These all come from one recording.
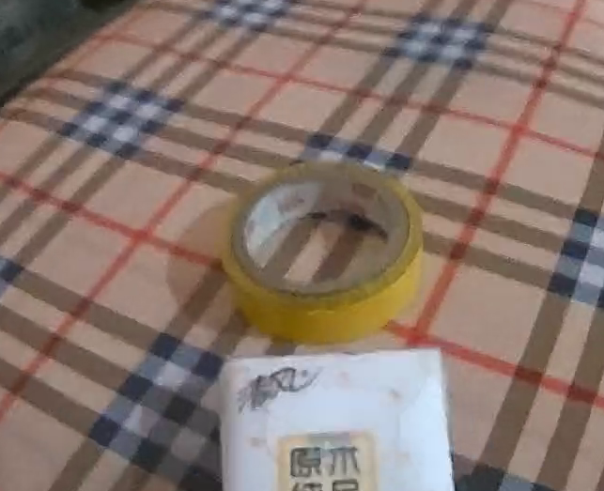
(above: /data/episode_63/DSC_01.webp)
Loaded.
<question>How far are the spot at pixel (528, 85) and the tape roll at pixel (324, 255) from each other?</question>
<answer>Approximately 122 millimetres</answer>
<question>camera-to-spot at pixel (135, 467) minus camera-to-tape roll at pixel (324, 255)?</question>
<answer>Approximately -38 millimetres</answer>
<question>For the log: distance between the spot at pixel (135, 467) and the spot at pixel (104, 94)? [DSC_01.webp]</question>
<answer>Approximately 178 millimetres</answer>
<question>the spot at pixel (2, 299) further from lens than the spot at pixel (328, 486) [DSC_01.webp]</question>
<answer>Yes</answer>
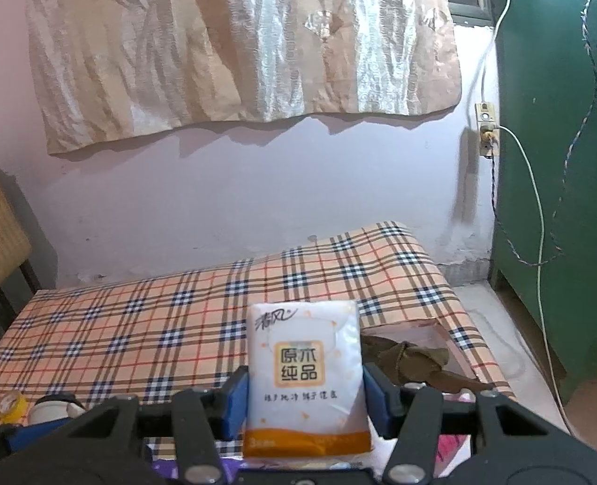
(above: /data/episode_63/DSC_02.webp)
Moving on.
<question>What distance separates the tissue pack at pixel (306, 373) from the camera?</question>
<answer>Approximately 125 millimetres</answer>
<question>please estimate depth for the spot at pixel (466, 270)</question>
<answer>Approximately 1184 millimetres</answer>
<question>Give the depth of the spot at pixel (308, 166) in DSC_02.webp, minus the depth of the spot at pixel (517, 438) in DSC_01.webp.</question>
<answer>870 millimetres</answer>
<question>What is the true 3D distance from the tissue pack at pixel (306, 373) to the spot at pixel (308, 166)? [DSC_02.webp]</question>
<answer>Approximately 957 millimetres</answer>
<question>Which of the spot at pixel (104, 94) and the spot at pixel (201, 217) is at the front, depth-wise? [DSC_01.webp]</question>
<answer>The spot at pixel (201, 217)</answer>
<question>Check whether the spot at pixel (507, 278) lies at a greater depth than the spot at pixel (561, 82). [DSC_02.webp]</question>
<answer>Yes</answer>
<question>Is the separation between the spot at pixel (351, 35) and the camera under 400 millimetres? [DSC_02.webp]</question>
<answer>No</answer>
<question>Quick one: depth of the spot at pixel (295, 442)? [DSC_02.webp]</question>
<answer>Approximately 110 millimetres</answer>
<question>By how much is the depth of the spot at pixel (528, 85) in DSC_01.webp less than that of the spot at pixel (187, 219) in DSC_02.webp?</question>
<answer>842 millimetres</answer>
